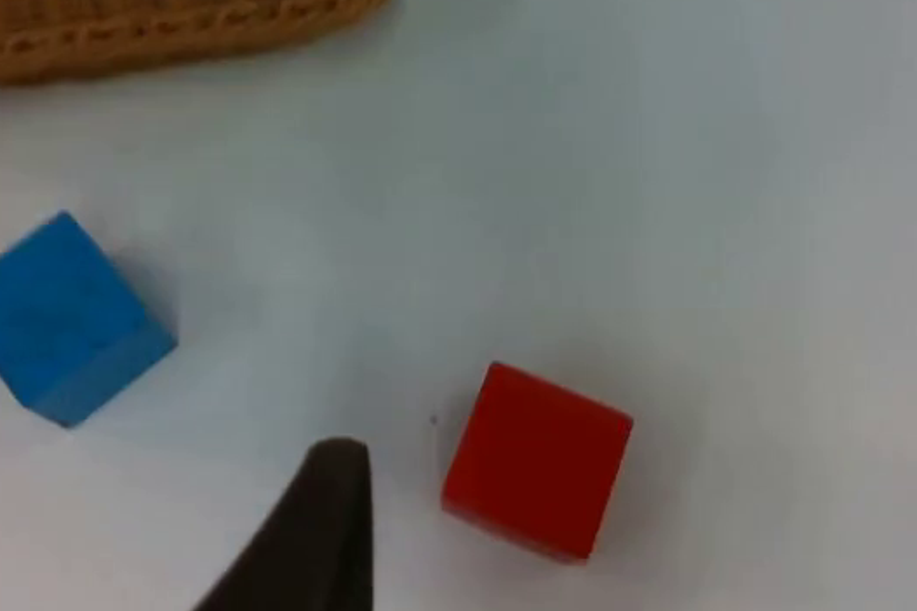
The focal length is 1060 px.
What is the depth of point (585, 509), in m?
0.318
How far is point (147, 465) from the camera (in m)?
0.379
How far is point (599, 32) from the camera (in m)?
0.440
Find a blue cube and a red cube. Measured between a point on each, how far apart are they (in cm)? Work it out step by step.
Blue cube: at (60, 317), depth ≈ 34.8 cm
Red cube: at (540, 460), depth ≈ 32.3 cm
Difference in the image plane ≈ 16.0 cm
Depth difference = 34.8 - 32.3 = 2.5 cm
Straight-line distance = √(difference in the image plane² + depth difference²) = √(16.0² + 2.5²) = 16.2 cm
